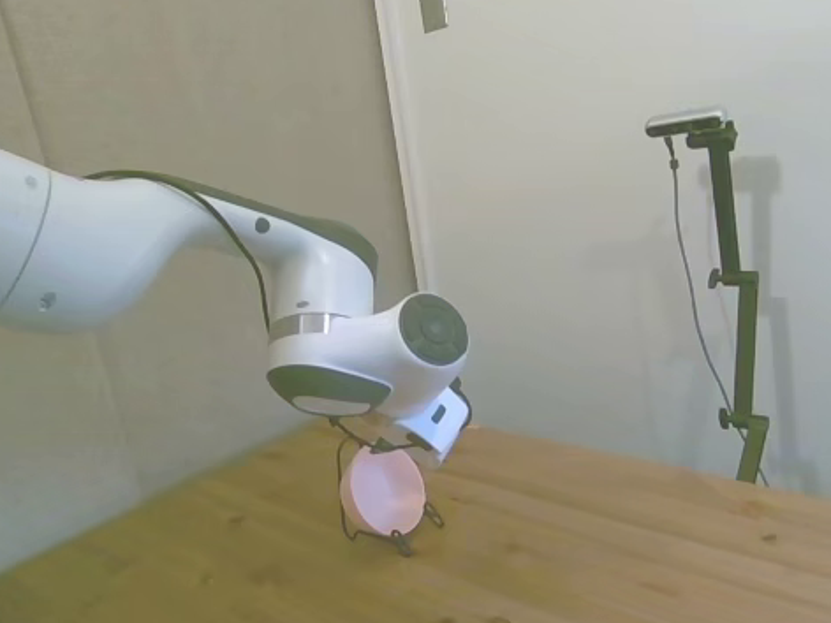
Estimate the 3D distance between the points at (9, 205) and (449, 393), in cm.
44.6
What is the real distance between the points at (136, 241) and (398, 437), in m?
0.392
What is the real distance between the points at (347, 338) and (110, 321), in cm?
18.6
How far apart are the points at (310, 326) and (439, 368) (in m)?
0.118
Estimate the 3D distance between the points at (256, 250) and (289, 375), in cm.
11.8
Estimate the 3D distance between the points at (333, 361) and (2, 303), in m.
0.242
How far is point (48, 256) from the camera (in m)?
0.429
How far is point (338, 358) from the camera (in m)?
0.595
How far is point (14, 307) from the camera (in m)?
0.433
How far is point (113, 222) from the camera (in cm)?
46.6
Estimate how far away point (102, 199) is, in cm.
46.9
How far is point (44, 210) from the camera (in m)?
0.441
